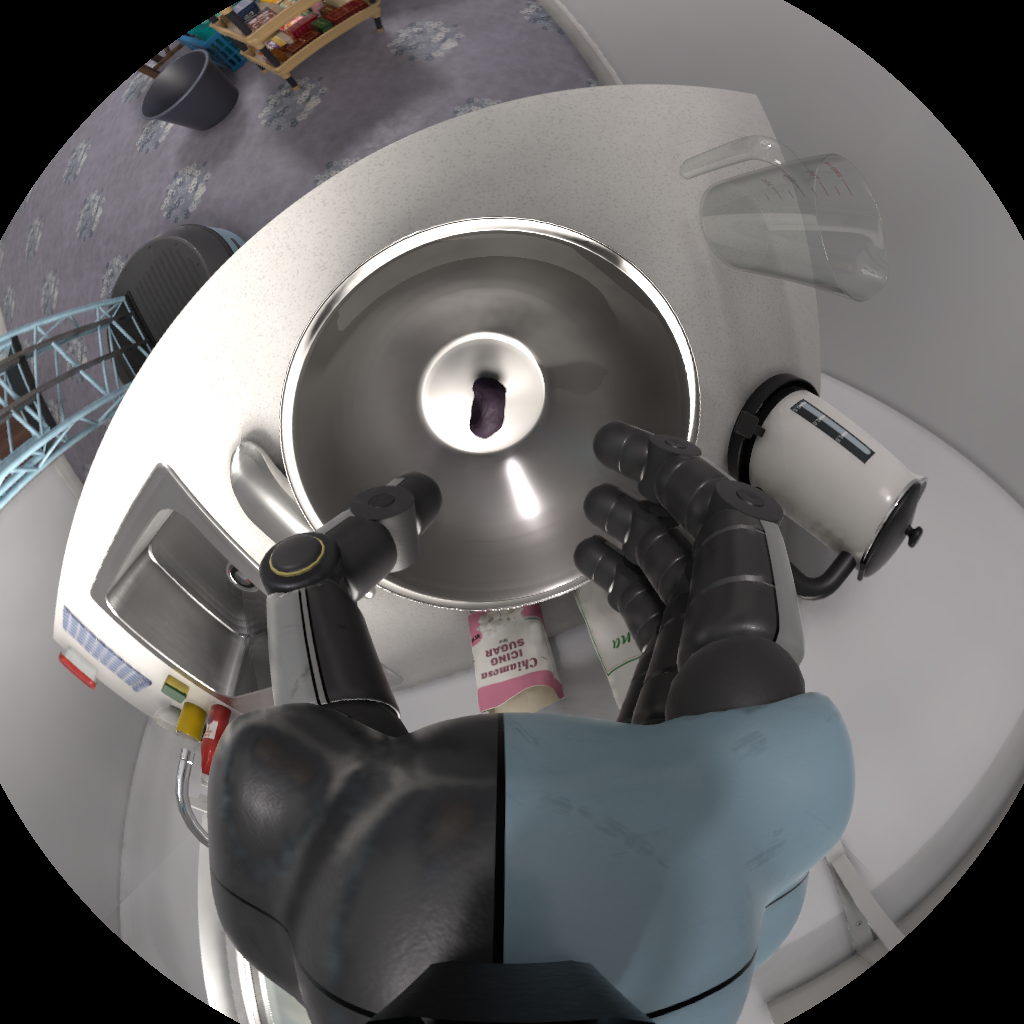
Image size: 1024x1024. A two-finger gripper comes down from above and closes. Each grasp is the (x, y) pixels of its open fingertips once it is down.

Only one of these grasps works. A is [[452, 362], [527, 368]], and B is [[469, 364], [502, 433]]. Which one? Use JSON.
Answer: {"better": "B", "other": "slips"}

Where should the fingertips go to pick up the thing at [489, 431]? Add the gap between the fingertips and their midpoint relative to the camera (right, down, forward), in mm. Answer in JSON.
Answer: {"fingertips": [[459, 400], [512, 405]], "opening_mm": 47, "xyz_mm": [-22, -93, 289]}

